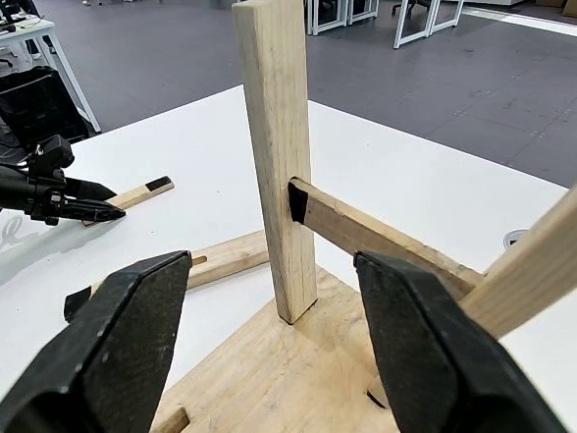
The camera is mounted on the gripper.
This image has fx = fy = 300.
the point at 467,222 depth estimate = 36.6 cm.
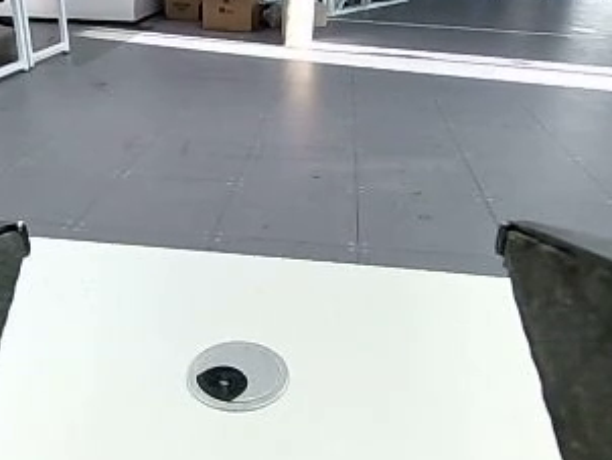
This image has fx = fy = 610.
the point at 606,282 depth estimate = 7.5 cm.
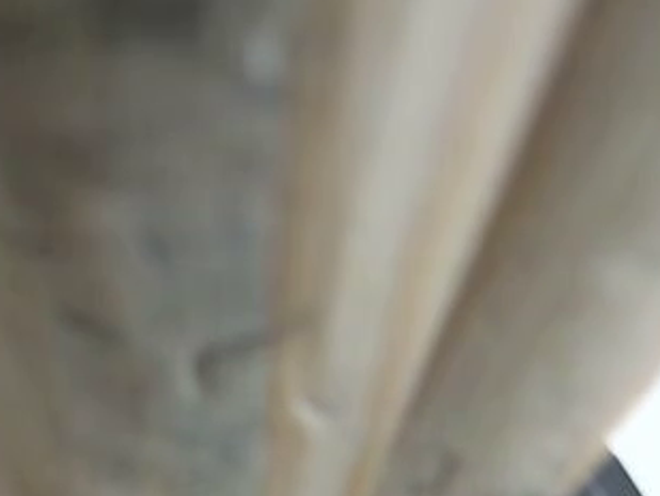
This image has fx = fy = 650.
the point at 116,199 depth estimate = 4.4 cm.
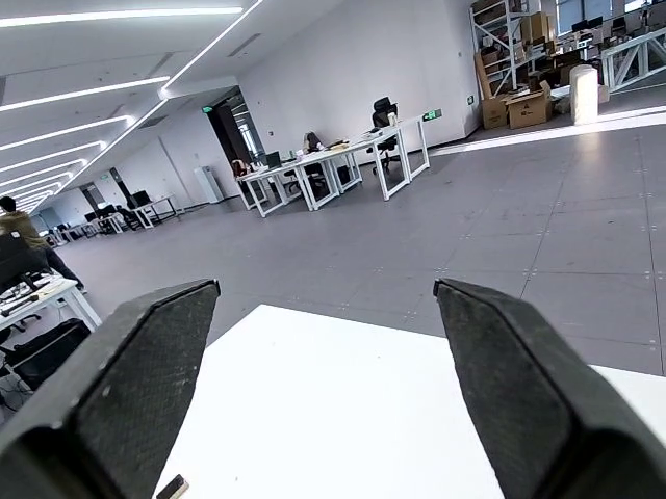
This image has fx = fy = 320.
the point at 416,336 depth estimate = 53.1 cm.
